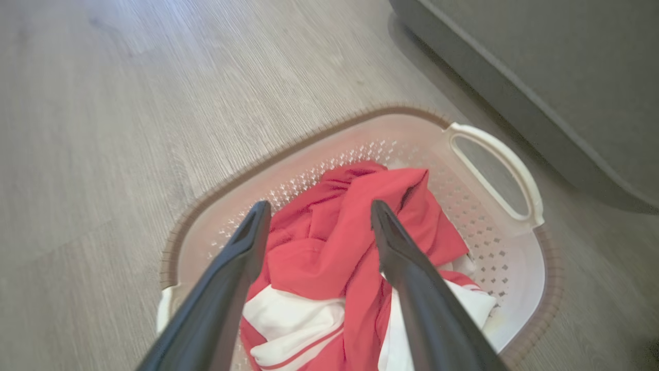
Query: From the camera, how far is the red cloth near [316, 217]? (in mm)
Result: 276mm.
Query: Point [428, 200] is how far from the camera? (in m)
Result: 0.274m.
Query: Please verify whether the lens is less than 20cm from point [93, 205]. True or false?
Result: False.
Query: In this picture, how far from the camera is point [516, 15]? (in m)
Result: 0.272m.
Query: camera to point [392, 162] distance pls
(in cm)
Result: 31.3cm.
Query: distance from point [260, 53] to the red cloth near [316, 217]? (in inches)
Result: 14.7in.
